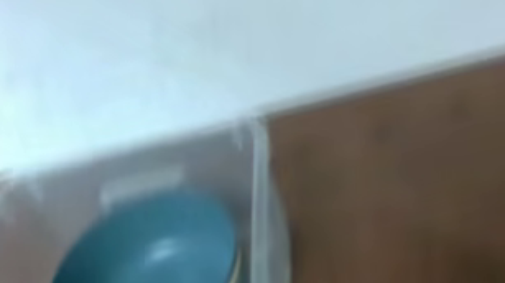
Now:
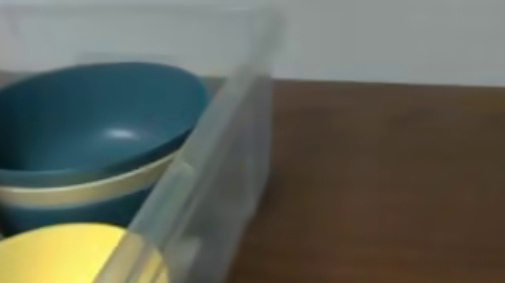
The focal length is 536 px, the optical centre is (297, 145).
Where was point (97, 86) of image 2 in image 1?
[132, 224]
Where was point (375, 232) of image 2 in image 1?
[389, 270]
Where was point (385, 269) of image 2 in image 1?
out of view
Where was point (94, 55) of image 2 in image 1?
[116, 192]
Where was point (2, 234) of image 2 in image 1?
out of view
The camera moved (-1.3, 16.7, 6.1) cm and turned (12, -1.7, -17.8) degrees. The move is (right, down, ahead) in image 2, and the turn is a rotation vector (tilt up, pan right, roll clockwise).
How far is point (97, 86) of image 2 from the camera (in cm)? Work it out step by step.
Match in image 1: (132, 224)
Lens distortion: small
Corrected for the turn = (132, 224) rotated by (-12, 1.7, 17.8) degrees = (108, 286)
Shift in y = 286 - 86 = 200 px
Pixels from centre = 286 - 145 = 141 px
Depth = (focal length * move down - pixels from centre * move ahead) / shift = (536 * 16.7 - 141 * 6.1) / 200 = (8951.2 - 860.1) / 200 = 8091.1 / 200 = 40.5 cm
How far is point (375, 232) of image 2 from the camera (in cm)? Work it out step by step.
Match in image 1: (389, 270)
Lens distortion: small
Corrected for the turn = (389, 270) rotated by (-12, 1.7, 17.8) degrees = (349, 423)
Shift in y = 423 - 232 = 191 px
Pixels from centre = 423 - 145 = 278 px
Depth = (focal length * move down - pixels from centre * move ahead) / shift = (536 * 16.7 - 278 * 6.1) / 191 = (8951.2 - 1695.8) / 191 = 7255.4 / 191 = 38.0 cm
